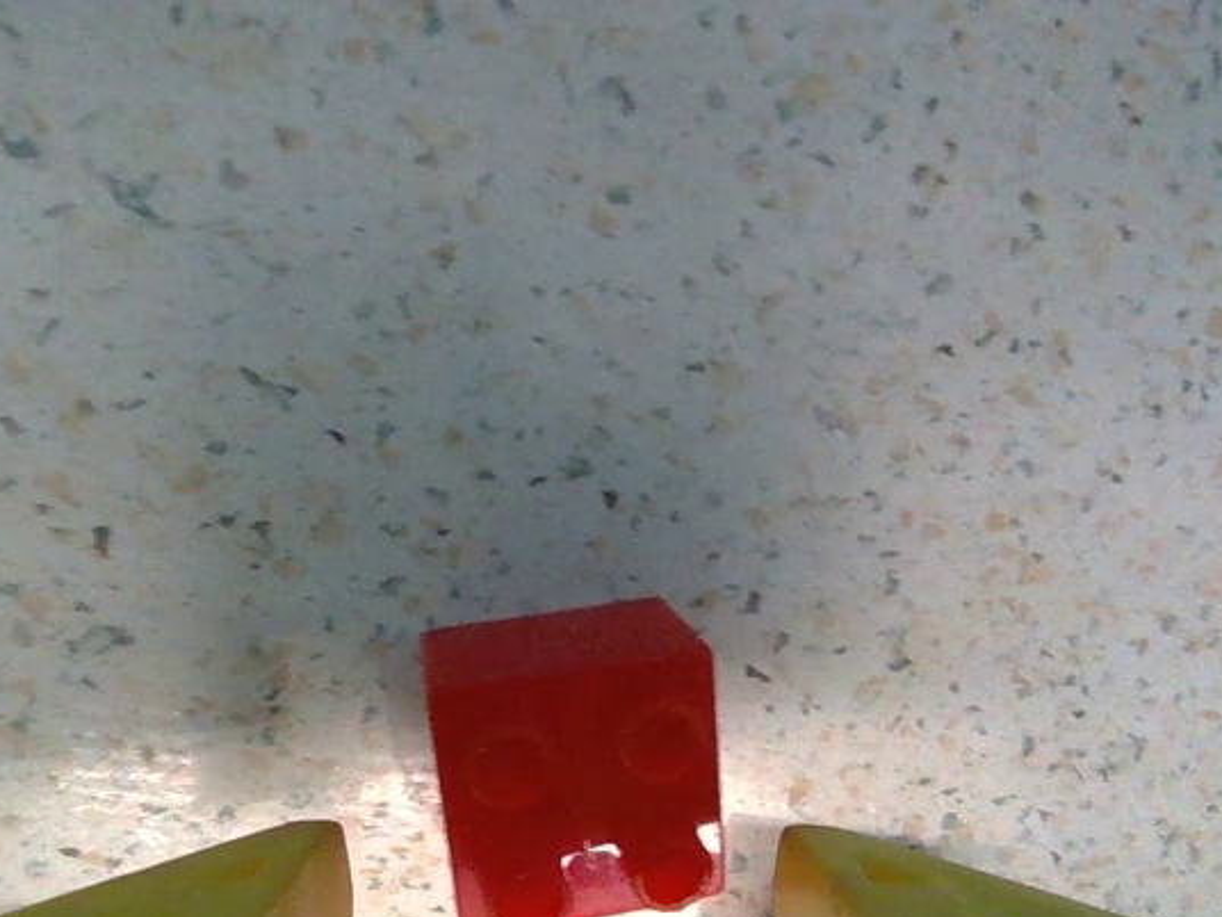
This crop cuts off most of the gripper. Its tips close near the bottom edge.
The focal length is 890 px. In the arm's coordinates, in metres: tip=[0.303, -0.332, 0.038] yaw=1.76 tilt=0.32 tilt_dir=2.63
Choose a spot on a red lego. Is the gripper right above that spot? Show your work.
Red lego: pixel (575, 740)
Where the gripper would land: (553, 856)
Gap right in the picture ≈ 0.003 m
Gap up in the picture ≈ 0.014 m
Picture right, in the arm's axes = (cos(yaw), sin(yaw)) = (cos(1.76), sin(1.76)) = (-0.188, 0.982)
Picture up, in the arm's axes = (-sin(yaw), cos(yaw)) = (-0.982, -0.188)
Move = gap right × picture right + gap up × picture up = 0.003 × (-0.188, 0.982) + 0.014 × (-0.982, -0.188) = (-0.014, 0.000) m
Target = tip + move = (0.303, -0.332) + (-0.014, 0.000) = (0.289, -0.332) m
Distance to move = √((-0.014)² + 0.000²) = 0.014 m
Lined up (within 0.02 m)? 0.014 < 0.02, so yes
